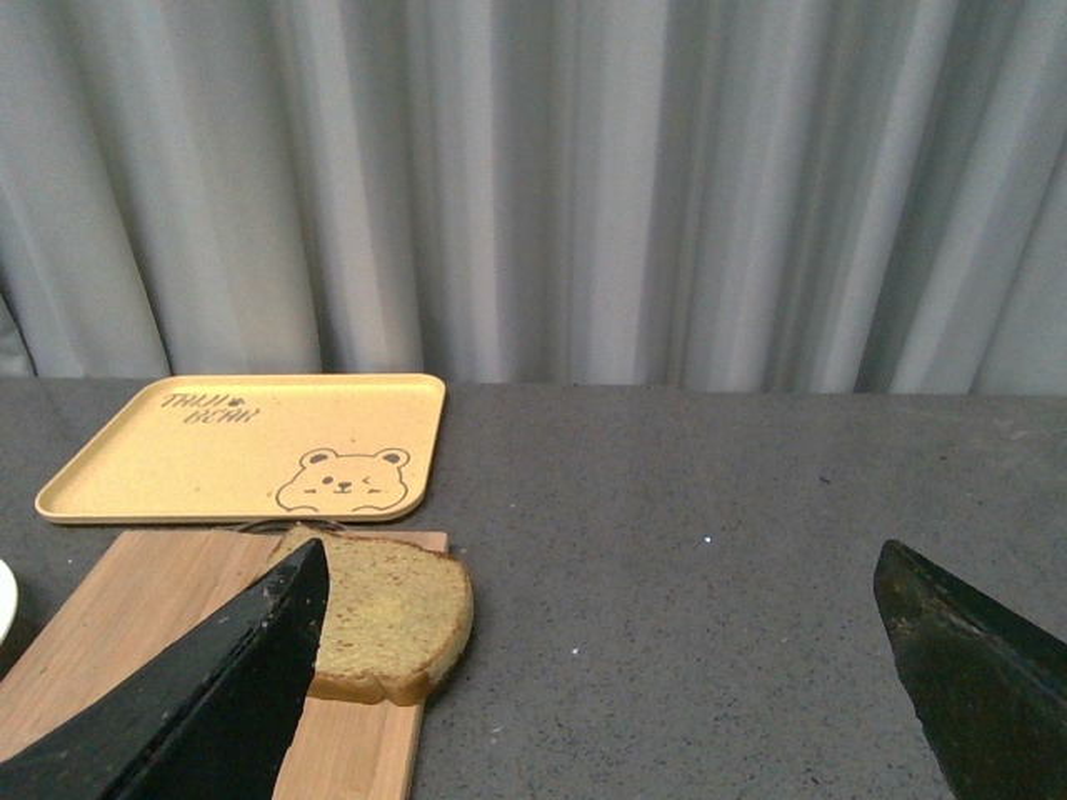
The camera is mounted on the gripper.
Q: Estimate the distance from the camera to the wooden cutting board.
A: 0.440 m.
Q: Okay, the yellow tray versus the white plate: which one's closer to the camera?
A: The white plate.
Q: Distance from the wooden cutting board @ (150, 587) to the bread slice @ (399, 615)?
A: 0.181 m.
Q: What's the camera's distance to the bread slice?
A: 0.396 m.
